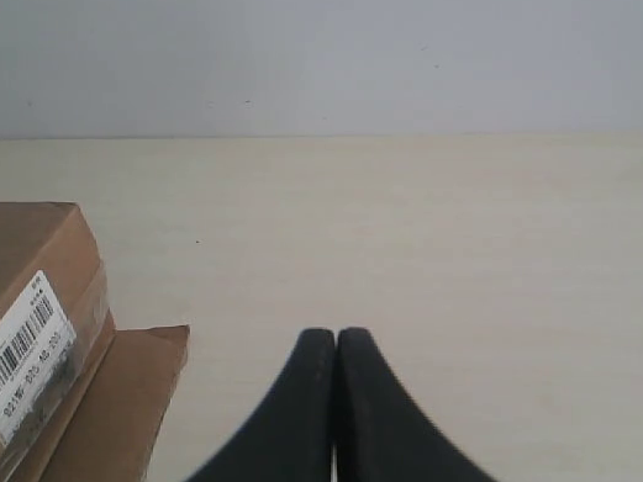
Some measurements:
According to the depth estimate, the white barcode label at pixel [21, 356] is 30 cm from the camera.
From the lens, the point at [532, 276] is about 47 cm away.
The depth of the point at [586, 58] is 63 cm.
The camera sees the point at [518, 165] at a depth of 62 cm.
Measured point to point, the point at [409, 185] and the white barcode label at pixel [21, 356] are 39 cm apart.
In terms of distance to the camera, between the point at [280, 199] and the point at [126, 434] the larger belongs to the point at [280, 199].
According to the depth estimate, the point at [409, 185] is 59 cm from the camera.
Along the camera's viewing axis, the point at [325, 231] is 53 cm out.
